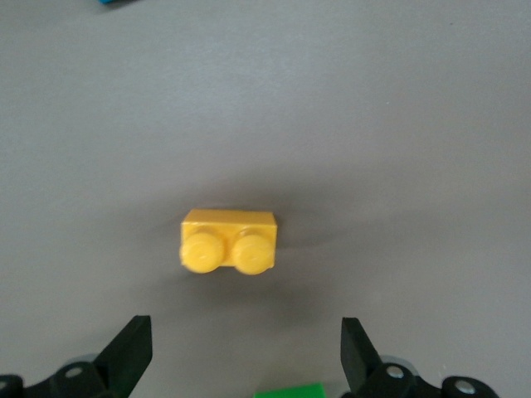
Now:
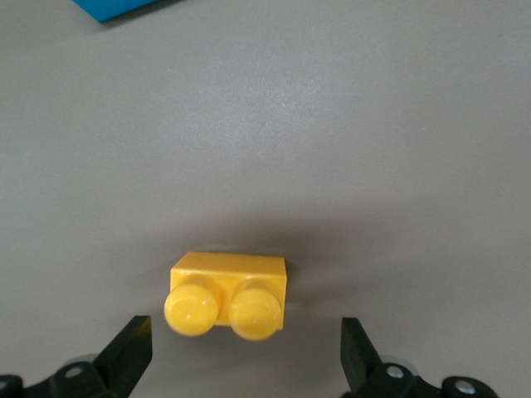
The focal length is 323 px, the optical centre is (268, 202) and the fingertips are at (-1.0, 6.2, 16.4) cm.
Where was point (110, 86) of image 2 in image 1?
[116, 64]
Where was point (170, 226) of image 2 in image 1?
[175, 188]
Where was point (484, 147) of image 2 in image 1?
[435, 119]
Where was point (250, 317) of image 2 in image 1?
[249, 256]
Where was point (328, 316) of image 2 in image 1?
[309, 258]
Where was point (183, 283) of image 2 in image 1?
[195, 232]
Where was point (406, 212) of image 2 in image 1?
[372, 174]
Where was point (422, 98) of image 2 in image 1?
[387, 76]
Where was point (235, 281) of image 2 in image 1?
[235, 230]
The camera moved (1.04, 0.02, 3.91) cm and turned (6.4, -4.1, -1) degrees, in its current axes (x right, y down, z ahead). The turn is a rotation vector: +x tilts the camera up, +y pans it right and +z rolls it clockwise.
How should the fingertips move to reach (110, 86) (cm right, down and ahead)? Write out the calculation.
Same point in image 1: (116, 64)
Lens distortion: small
Corrected for the turn = (116, 64) rotated by (-6.4, 4.1, 1) degrees = (151, 106)
Disparity in x = 151 − 110 = 41 px
Pixels from centre = 151 − 268 = -117 px
Depth = (focal length × move right − pixels from centre × move ahead) / disparity = (323 × 1.04 − (-117) × 3.91) / 41 = (335.92 − (-457.47)) / 41 = 793.39 / 41 = 19.4 cm
Right of the camera = (x − centre x) × depth / focal length = (110 − 268) × 19.4 / 323 = -9.5 cm
Down from the camera = (y − centre y) × depth / focal length = (86 − 202) × 19.4 / 323 = -7.0 cm
Offset = (right, down, depth) − fingertips = (-9.5, -7.0, 19.4) − (-1.0, 6.2, 16.4) = (-8.5, -13.2, 3.0) cm
Between the fingers? no
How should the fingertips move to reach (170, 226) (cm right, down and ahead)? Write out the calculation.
Same point in image 1: (175, 188)
Lens distortion: small
Corrected for the turn = (175, 188) rotated by (-6.4, 4.1, 1) degrees = (199, 223)
Disparity in x = 199 − 170 = 29 px
Pixels from centre = 199 − 268 = -69 px
Depth = (focal length × move right − pixels from centre × move ahead) / disparity = (323 × 1.04 − (-69) × 3.91) / 29 = (335.92 − (-269.79)) / 29 = 605.71 / 29 = 20.9 cm
Right of the camera = (x − centre x) × depth / focal length = (170 − 268) × 20.9 / 323 = -6.3 cm
Down from the camera = (y − centre y) × depth / focal length = (226 − 202) × 20.9 / 323 = 1.6 cm
Offset = (right, down, depth) − fingertips = (-6.3, 1.6, 20.9) − (-1.0, 6.2, 16.4) = (-5.3, -4.6, 4.5) cm
Between the fingers? no
